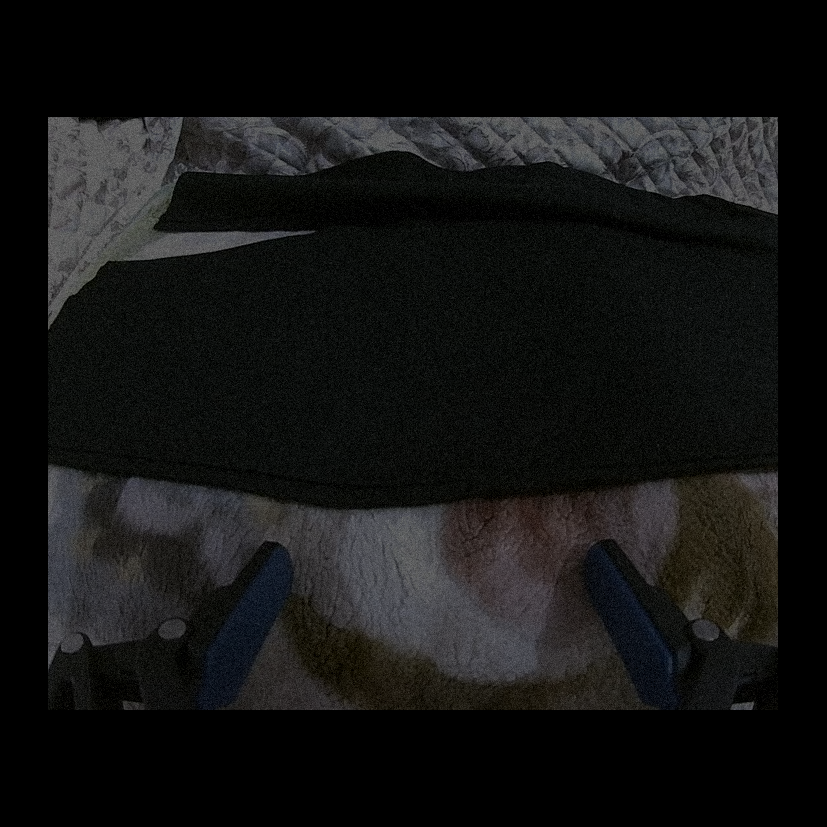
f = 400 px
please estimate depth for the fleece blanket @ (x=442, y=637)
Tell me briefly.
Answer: The depth is 9 cm.
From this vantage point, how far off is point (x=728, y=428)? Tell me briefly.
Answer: About 12 cm from the camera.
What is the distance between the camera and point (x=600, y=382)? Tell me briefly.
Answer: That's 13 cm.
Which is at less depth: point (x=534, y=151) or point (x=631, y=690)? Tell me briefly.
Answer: That would be point (x=631, y=690).
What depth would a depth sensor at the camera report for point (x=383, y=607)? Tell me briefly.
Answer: Roughly 10 cm from the viewpoint.
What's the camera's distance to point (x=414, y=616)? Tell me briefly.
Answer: The camera is 10 cm from point (x=414, y=616).
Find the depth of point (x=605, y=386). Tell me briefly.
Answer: 13 cm, roughly.
